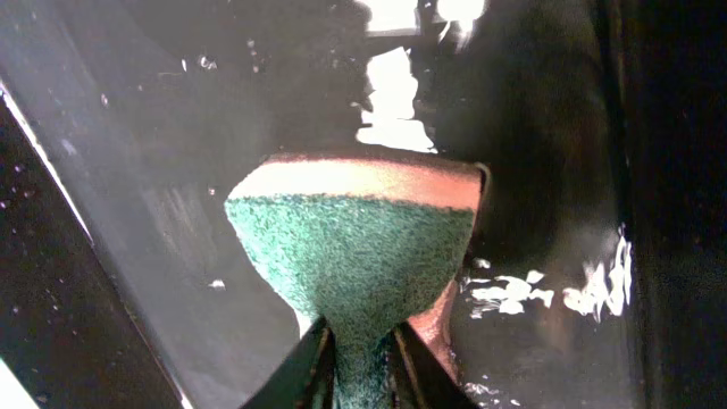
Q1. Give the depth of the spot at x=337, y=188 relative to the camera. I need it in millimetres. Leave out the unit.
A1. 84

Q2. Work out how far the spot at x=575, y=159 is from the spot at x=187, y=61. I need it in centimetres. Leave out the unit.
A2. 10

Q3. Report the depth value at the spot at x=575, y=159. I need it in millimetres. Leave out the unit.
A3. 84

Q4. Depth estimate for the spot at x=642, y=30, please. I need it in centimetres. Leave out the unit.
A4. 7

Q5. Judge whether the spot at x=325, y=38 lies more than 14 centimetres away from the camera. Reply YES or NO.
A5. NO.

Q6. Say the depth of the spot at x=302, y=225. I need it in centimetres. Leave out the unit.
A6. 8

